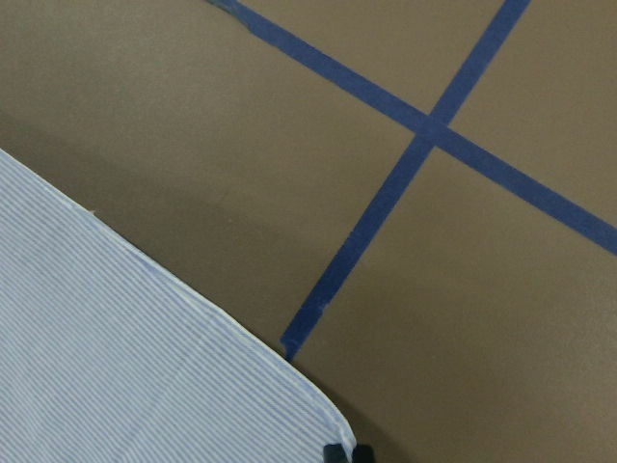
Where along the depth axis is the shirt at pixel <116, 367>, counting from the camera? (in metres) Answer: It's 0.204 metres away.
What's the depth of the spot at pixel <405, 22> in this frame? (in metres) Answer: It's roughly 0.212 metres from the lens.
Looking at this photo, what's the depth of the spot at pixel <288, 83>? (in metres) Answer: That's 0.217 metres.
how far away is the spot at pixel <452, 258> from the camera in this shot
(in metres) Answer: 0.199 metres or so.
In this picture, how far from the camera is the spot at pixel <339, 236>? (in metres) Answer: The depth is 0.207 metres.
Where along the depth axis is the spot at pixel <492, 420>, counting from the camera? (in metres) Answer: Looks like 0.190 metres.
Checking: how far is the spot at pixel <259, 345> from my camera right now? (in metres) Answer: The camera is 0.197 metres from the spot at pixel <259, 345>.
How far into the scene is the spot at pixel <160, 250>, counting from the camera? (in metres) Answer: 0.217 metres or so.
